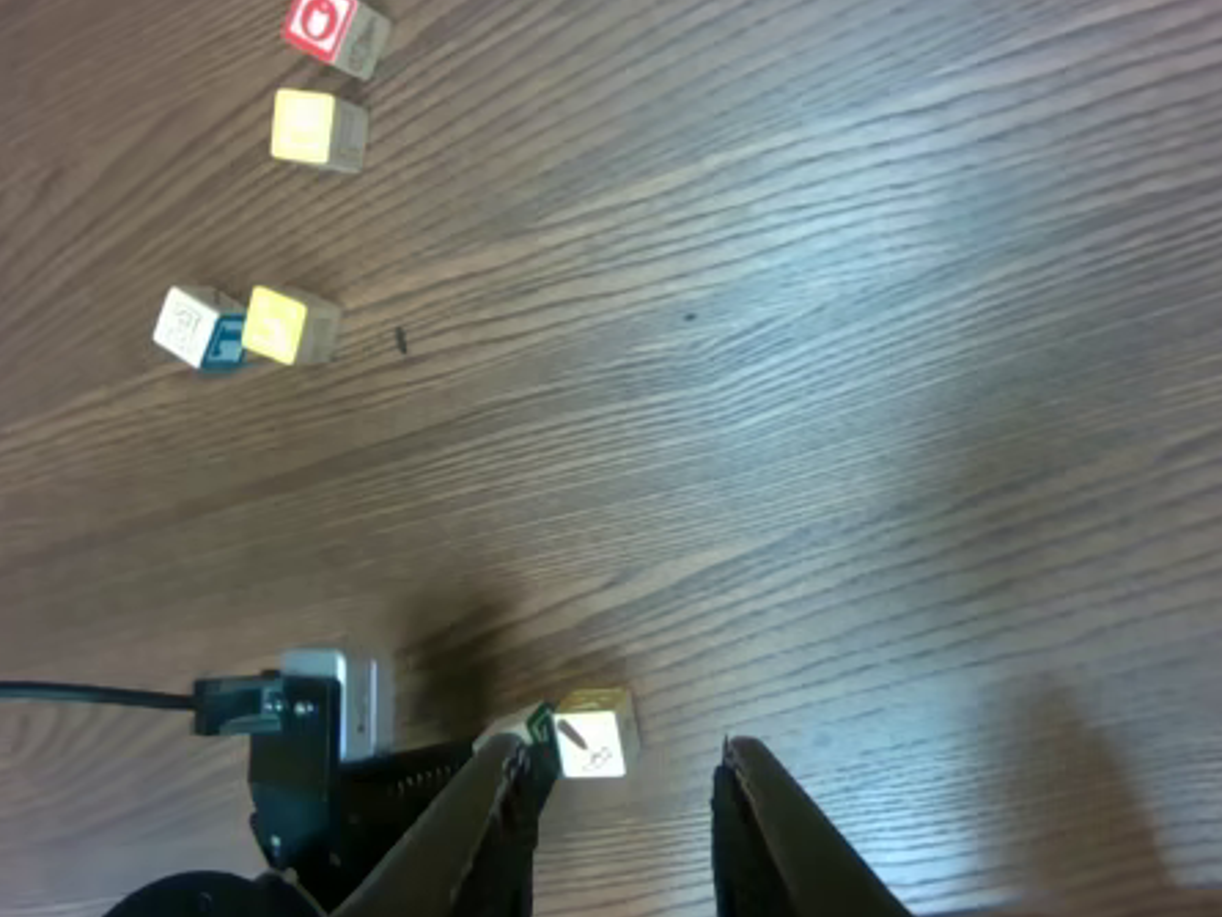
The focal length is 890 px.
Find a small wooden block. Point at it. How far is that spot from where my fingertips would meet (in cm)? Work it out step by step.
Where the fingertips would meet: at (616, 784), depth ≈ 9.5 cm
Small wooden block: at (317, 122), depth ≈ 39.2 cm
Ahead = object depth - fingertip depth = 39.2 - 9.5 = 29.7 cm
Right of the fingertips ≈ -13.3 cm
Down from the fingertips ≈ -18.3 cm
Straight-line distance = √(ahead² + right² + down²) = √(29.7² + (-13.3)² + (-18.3)²) = 37.3 cm
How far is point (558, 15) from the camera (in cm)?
38.7
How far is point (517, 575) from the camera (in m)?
0.430
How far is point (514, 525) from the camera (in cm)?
42.7
